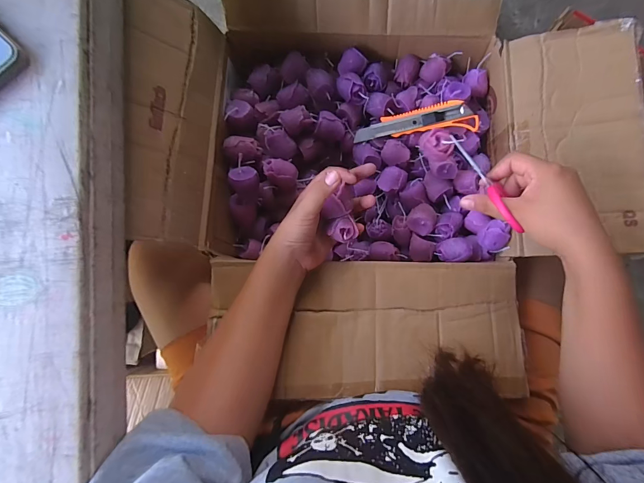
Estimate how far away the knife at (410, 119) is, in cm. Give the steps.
Edges: (355, 133), (480, 120)
True size parallel to the image plane ≈ 17.7 cm
Apparent size = √((480 − 355)² + (133 − 120)²) = 126 px
Focal length ≈ 340 px
Depth = focal length × true size / apparent size = 340 × 17.7 / 126 = 47.8 cm
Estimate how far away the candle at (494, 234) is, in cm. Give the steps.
Edges: (483, 248), (507, 224)
True size parallel to the image plane ≈ 4.5 cm
Apparent size = √((507 − 483)² + (248 − 224)²) = 34 px
Depth = focal length × true size / apparent size = 340 × 4.5 / 34 = 45.0 cm
